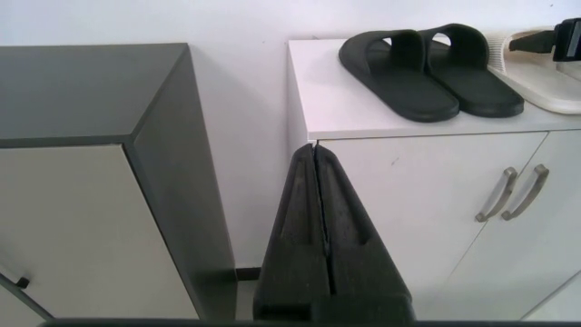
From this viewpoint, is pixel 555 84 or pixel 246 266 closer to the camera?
pixel 555 84

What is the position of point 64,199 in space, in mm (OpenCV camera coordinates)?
(-243, 34, 315)

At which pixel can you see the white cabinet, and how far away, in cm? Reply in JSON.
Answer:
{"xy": [427, 182], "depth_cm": 33.8}

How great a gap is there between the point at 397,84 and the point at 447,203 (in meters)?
0.159

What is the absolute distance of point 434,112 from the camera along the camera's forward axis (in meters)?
0.294

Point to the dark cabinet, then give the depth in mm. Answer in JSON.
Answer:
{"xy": [82, 91], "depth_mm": 340}

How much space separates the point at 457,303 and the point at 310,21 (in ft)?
1.899

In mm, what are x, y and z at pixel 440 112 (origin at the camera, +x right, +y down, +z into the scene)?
(151, -56, 296)

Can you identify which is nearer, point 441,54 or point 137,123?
point 137,123

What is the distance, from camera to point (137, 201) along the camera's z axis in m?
0.323

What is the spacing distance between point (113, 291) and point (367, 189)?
406 mm

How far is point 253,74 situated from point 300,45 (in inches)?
3.77

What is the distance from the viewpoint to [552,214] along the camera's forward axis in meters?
0.396

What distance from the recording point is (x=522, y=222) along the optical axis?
402mm

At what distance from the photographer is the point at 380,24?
1.496 ft

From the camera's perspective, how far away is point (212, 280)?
1.974ft

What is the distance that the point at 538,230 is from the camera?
41.8 centimetres

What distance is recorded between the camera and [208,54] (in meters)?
0.468

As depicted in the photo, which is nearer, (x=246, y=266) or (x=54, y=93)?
(x=54, y=93)
